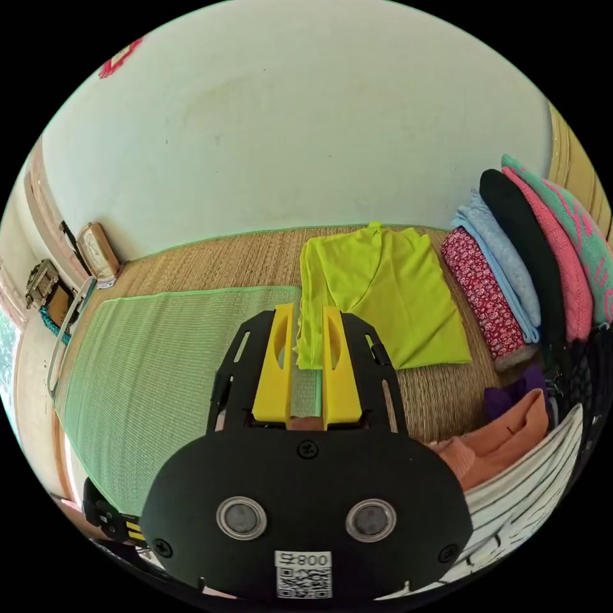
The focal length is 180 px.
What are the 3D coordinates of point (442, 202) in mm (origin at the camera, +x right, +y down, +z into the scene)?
(384, -316, 372)

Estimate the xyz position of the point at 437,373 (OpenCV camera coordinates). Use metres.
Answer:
(0.213, 0.103, 0.243)

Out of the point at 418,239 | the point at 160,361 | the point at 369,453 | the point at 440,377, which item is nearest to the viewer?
the point at 369,453

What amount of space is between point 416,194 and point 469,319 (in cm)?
35.0

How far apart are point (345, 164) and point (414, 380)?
0.480 m

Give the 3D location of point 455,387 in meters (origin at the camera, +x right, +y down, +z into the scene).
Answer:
(0.246, 0.127, 0.224)

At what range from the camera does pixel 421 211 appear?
0.411 metres

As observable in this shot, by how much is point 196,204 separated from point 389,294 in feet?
1.886

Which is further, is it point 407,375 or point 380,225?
point 380,225

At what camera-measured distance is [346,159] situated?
1.085 feet

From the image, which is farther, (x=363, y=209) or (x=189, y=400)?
(x=363, y=209)

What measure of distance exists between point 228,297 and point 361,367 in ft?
1.199

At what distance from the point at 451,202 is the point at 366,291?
1.391 feet

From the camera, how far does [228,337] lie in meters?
0.320

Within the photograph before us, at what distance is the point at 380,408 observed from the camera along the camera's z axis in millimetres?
60

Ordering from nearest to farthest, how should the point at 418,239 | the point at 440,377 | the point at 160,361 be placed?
1. the point at 440,377
2. the point at 160,361
3. the point at 418,239

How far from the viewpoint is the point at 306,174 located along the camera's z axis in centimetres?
36.8

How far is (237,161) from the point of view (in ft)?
1.087

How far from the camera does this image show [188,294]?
0.399 metres

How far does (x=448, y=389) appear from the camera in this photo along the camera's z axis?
0.740ft

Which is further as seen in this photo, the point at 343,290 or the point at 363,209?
the point at 363,209

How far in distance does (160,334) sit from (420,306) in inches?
22.50

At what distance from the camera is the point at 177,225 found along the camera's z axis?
18.48 inches
